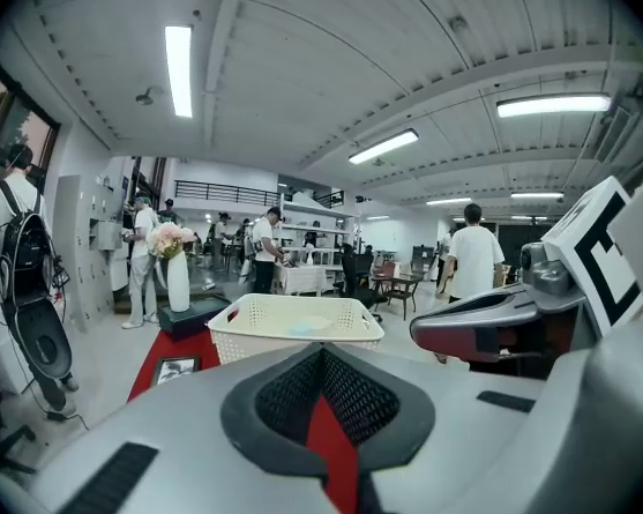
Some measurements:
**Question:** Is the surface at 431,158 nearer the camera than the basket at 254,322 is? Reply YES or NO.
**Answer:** NO

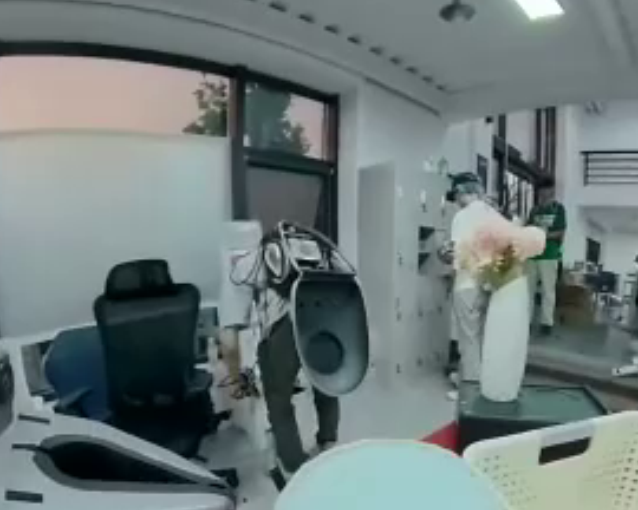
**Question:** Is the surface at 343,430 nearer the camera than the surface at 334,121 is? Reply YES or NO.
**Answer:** YES

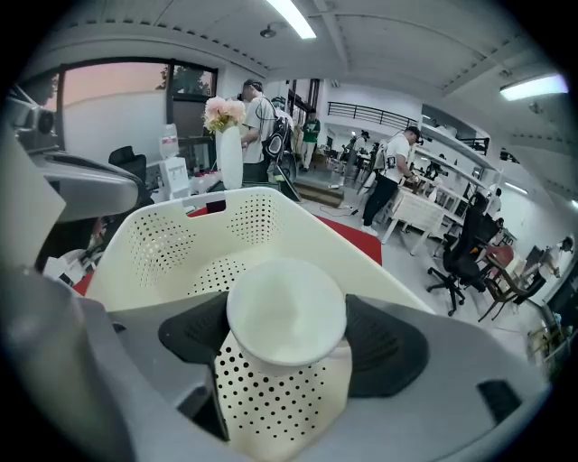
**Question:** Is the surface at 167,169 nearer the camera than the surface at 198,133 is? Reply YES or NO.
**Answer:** YES

